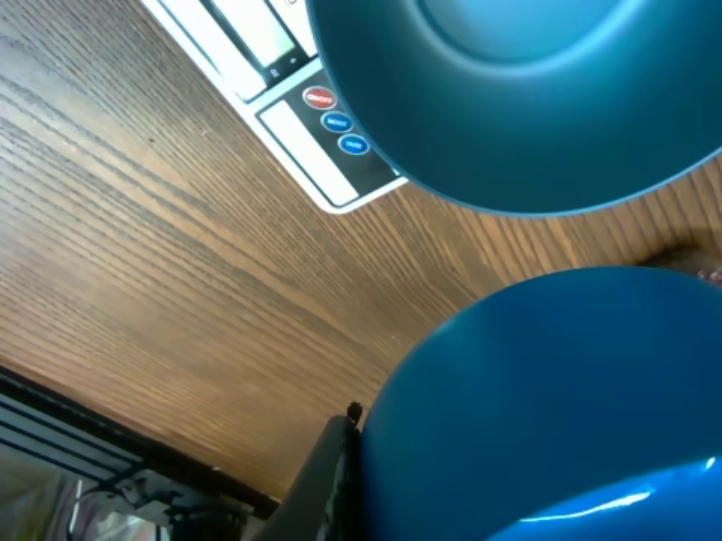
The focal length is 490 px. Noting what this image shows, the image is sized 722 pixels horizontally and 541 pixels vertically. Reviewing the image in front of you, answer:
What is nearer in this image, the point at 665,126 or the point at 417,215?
the point at 665,126

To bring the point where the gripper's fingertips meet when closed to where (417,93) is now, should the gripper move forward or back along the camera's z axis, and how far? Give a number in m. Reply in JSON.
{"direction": "forward", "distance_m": 0.094}

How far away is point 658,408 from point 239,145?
0.24m

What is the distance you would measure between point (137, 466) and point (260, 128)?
0.31 m

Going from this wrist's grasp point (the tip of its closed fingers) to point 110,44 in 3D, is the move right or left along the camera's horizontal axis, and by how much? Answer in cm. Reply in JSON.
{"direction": "left", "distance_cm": 11.7}

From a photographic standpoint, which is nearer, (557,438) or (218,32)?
(557,438)

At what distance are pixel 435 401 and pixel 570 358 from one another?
21mm

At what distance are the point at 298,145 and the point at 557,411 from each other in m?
0.21

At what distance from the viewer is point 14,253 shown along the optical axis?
0.958 feet

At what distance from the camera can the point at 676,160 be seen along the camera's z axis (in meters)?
0.17

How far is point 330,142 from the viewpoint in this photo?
24.6cm

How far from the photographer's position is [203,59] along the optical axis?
21.9 cm

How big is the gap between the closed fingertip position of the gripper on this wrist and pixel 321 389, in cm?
31.1

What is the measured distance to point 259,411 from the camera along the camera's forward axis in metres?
0.41

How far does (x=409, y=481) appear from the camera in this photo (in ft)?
0.22

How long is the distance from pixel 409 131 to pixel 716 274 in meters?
0.25

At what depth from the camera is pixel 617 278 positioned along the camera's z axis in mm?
83

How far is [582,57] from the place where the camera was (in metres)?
0.20

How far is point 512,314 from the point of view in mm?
82

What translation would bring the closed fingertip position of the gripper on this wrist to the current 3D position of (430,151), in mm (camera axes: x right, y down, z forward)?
(23, -78, 85)

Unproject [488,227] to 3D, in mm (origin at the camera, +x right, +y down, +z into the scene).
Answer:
(81, -27, 308)

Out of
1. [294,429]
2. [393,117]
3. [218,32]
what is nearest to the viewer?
[393,117]

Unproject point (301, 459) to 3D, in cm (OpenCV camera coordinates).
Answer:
(-5.5, 17.7, 46.0)

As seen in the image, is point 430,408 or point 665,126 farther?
point 665,126

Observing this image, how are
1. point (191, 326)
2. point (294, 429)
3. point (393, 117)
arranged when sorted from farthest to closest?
point (294, 429) > point (191, 326) > point (393, 117)

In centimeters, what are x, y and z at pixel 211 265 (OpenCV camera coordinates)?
(-9.3, -0.3, 31.0)

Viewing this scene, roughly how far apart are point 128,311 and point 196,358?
0.06 metres
